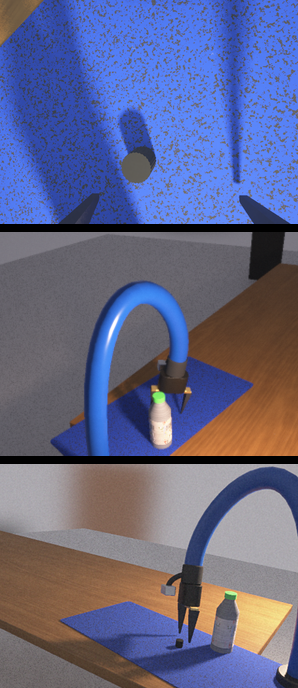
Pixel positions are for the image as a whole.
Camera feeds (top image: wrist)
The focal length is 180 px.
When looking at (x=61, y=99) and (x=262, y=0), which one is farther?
(x=61, y=99)

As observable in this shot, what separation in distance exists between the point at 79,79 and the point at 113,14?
0.055m

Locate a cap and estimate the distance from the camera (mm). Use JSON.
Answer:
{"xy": [138, 164], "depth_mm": 114}

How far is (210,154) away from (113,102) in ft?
0.254

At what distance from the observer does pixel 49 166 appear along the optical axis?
14.9 centimetres

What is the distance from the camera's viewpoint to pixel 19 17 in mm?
155

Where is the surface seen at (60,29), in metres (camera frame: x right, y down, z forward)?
(-0.070, -0.065, 0.144)

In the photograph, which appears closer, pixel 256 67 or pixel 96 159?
pixel 256 67

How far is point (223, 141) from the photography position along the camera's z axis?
0.120 metres

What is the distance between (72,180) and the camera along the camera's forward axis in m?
0.145

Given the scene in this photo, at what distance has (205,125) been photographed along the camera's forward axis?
0.122 meters

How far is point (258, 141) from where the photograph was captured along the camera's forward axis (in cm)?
11.6

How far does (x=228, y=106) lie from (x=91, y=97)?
0.098m

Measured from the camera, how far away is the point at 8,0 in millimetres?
157

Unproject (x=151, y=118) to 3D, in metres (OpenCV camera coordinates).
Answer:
(0.002, 0.005, 0.130)

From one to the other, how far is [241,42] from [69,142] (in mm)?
144

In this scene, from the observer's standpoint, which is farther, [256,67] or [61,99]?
[61,99]

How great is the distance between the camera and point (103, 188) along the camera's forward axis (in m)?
0.139
